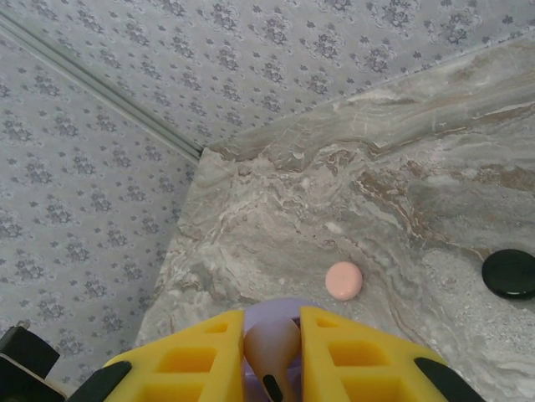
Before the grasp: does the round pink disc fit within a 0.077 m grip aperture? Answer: yes
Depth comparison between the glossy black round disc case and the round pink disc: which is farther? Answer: the round pink disc
